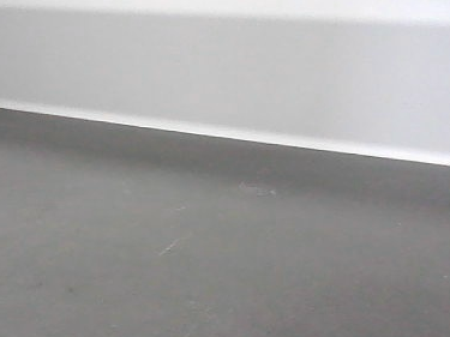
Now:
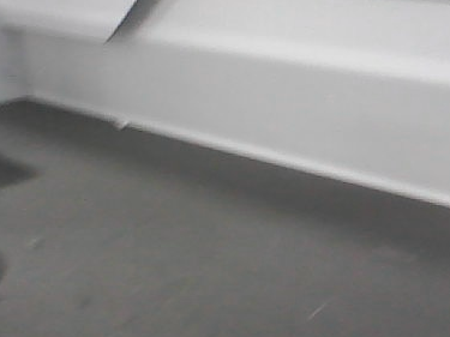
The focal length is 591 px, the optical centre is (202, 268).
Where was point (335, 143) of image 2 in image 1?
[190, 96]
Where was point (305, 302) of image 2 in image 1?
[156, 241]
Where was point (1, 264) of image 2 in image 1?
out of view
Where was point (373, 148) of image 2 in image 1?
[229, 96]
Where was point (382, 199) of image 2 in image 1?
[243, 148]
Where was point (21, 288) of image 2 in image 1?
out of view
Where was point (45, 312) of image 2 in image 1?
out of view
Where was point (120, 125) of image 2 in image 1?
out of view
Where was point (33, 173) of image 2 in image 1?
out of view
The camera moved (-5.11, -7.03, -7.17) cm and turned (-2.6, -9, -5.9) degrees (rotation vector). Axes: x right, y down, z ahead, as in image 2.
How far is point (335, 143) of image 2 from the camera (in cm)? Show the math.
Match in image 1: (190, 96)
Lens distortion: small
Corrected for the turn = (190, 96) rotated by (2.6, 9, 5.9) degrees = (303, 69)
Disparity in y = 69 - 143 = -74 px
Pixels from centre = 69 - 268 = -199 px
Depth = (focal length · move down - pixels from centre · move ahead) / disparity = (591 · (-7.03) - (-199) · (-7.17)) / (-74) = (-4154.73 - 1426.83) / (-74) = -5581.56 / (-74) = 75.4 cm
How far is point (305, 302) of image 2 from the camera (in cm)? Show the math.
Match in image 1: (156, 241)
Lens distortion: small
Corrected for the turn = (156, 241) rotated by (2.6, 9, 5.9) degrees = (253, 214)
Disparity in y = 214 - 302 = -88 px
Pixels from centre = 214 - 268 = -54 px
Depth = (focal length · move down - pixels from centre · move ahead) / disparity = (591 · (-7.03) - (-54) · (-7.17)) / (-88) = (-4154.73 - 387.18) / (-88) = -4541.91 / (-88) = 51.6 cm
